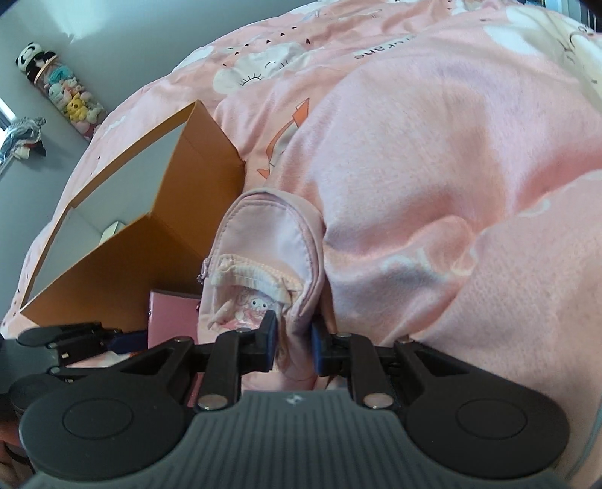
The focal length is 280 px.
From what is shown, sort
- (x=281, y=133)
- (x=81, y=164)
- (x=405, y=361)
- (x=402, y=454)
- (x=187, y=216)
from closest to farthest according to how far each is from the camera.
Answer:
(x=402, y=454), (x=405, y=361), (x=187, y=216), (x=281, y=133), (x=81, y=164)

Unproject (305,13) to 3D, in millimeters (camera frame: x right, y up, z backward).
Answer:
(27, 749, -637)

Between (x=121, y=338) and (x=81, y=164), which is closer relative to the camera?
(x=121, y=338)

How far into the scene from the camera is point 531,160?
0.073m

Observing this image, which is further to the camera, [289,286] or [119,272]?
[119,272]

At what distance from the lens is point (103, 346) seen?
0.609 ft

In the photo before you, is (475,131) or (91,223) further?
(91,223)

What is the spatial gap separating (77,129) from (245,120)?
217.1 cm

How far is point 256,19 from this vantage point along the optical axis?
1.286m

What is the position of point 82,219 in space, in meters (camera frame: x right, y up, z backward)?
(-0.368, 0.060, -0.381)

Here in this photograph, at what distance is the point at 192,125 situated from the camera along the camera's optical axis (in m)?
0.244

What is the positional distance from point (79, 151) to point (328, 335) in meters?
2.434

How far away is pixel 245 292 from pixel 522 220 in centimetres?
12.1

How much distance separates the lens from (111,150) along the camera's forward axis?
50.5cm

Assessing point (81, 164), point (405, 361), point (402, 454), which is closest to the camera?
point (402, 454)

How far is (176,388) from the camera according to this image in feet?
0.209

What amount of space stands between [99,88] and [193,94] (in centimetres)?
201.6

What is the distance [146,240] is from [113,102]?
2.358 meters

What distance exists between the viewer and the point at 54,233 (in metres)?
0.318

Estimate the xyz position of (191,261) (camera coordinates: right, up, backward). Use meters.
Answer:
(-0.078, -0.005, -0.199)

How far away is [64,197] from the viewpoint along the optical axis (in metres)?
0.693

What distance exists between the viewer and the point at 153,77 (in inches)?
62.09

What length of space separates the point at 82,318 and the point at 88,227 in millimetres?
222
